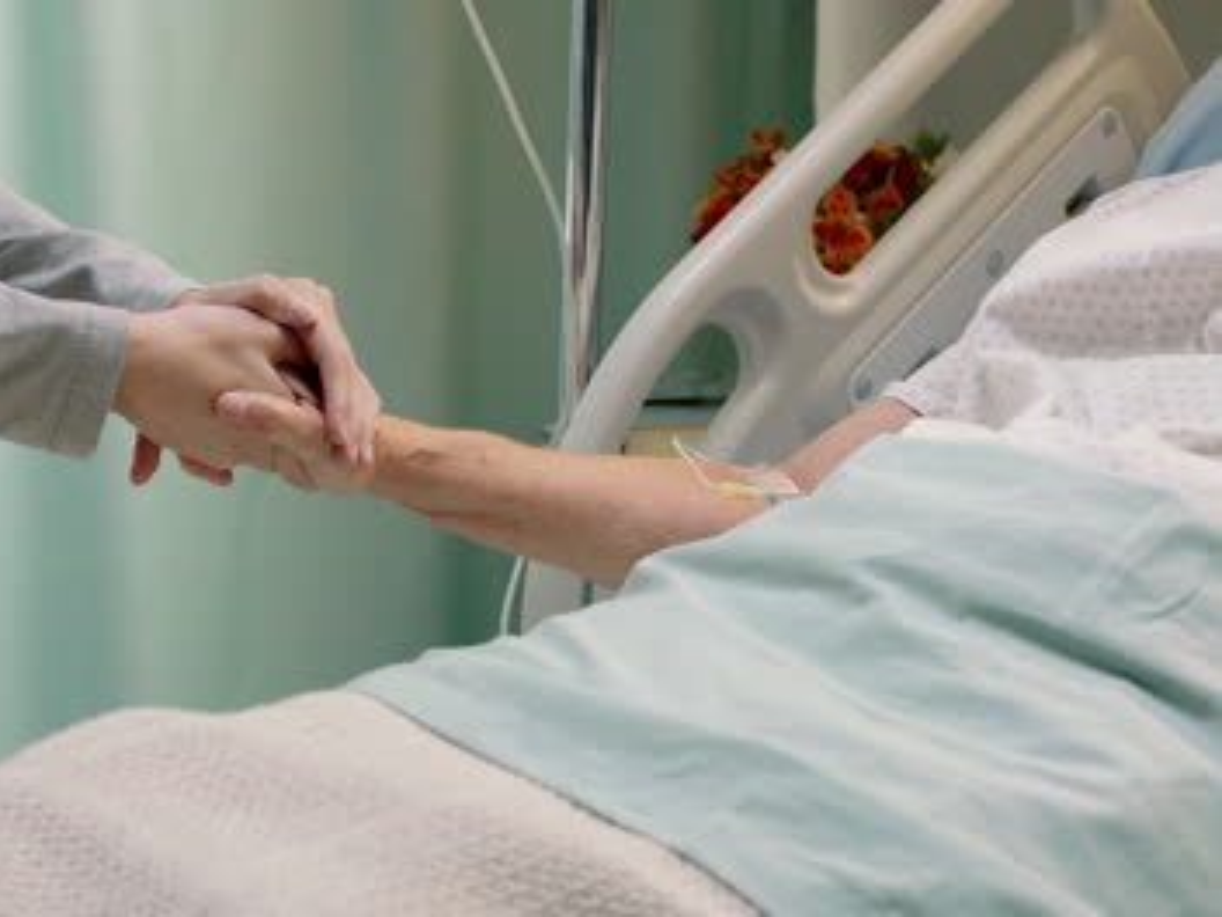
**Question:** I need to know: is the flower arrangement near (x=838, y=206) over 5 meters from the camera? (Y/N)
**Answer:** N.

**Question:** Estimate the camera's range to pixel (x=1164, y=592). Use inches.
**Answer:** 60.2 inches.

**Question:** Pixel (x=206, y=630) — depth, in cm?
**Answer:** 290.7 centimeters.

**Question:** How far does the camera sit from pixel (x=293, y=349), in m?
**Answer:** 2.011 meters.

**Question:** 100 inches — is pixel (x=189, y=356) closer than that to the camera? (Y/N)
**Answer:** Y.

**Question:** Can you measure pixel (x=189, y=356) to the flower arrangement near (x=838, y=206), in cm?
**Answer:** 70.1 centimeters.

